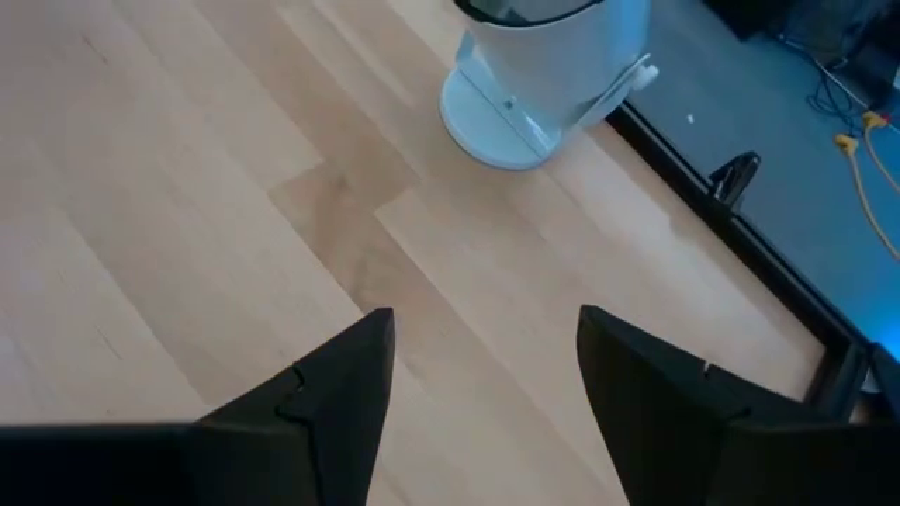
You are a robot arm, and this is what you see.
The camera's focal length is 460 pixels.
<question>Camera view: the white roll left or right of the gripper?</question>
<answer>right</answer>
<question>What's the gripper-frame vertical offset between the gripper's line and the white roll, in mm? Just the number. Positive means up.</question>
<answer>63</answer>
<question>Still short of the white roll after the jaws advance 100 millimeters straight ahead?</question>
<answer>Yes.</answer>
